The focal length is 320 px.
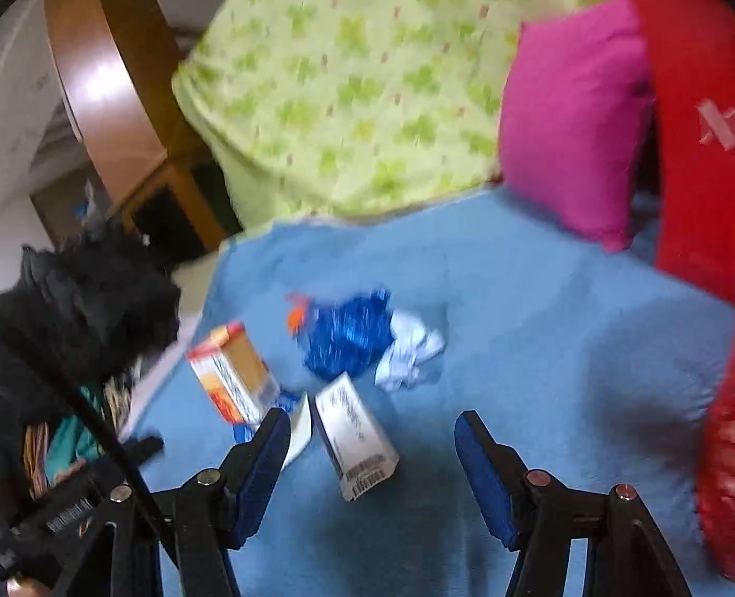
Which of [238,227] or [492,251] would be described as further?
[238,227]

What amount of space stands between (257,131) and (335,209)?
0.391m

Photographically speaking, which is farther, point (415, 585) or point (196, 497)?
point (415, 585)

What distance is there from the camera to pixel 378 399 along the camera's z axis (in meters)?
0.269

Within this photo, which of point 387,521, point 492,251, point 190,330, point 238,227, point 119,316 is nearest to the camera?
point 387,521

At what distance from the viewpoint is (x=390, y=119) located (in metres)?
0.787

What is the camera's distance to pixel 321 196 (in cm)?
82.2

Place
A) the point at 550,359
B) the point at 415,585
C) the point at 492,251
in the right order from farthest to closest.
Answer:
the point at 492,251 → the point at 550,359 → the point at 415,585

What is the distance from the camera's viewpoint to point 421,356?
265 millimetres

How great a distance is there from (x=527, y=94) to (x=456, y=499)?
19.73 inches

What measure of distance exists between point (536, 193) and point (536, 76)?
0.186 m

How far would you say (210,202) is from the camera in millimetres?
938

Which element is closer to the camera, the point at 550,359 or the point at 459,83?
the point at 550,359

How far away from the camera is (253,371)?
26.9 centimetres

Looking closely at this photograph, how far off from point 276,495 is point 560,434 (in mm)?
227

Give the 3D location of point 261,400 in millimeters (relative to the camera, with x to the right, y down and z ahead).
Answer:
(-96, 90, 265)

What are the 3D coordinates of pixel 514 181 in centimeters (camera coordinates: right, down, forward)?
(24.9, -20.6, 47.9)

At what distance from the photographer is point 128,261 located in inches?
28.83

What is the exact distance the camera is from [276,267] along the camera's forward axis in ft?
2.052

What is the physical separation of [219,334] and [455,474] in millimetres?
227

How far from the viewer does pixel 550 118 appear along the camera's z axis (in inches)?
12.08

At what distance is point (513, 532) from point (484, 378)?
191 millimetres

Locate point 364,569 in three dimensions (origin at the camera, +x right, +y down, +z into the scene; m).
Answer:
(-0.002, 0.170, 0.146)
